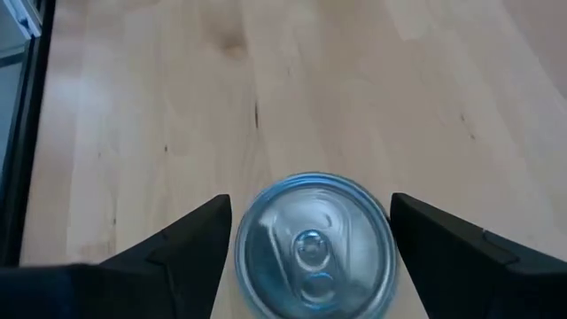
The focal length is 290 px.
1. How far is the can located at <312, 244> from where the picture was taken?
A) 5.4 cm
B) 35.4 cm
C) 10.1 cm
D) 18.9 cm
C
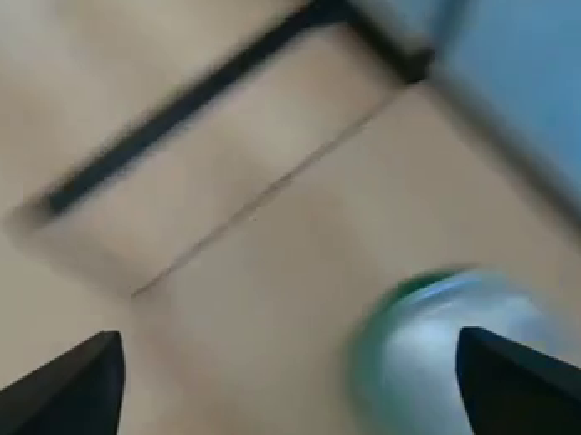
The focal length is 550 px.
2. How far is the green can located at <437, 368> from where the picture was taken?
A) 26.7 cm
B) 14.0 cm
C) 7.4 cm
A
